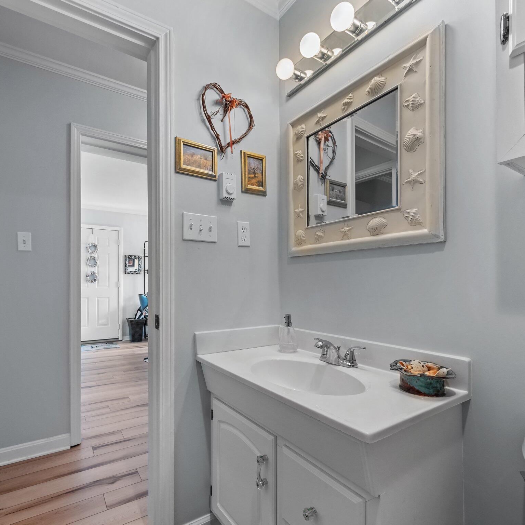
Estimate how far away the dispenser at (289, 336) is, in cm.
127.5
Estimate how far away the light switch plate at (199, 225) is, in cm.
120.7
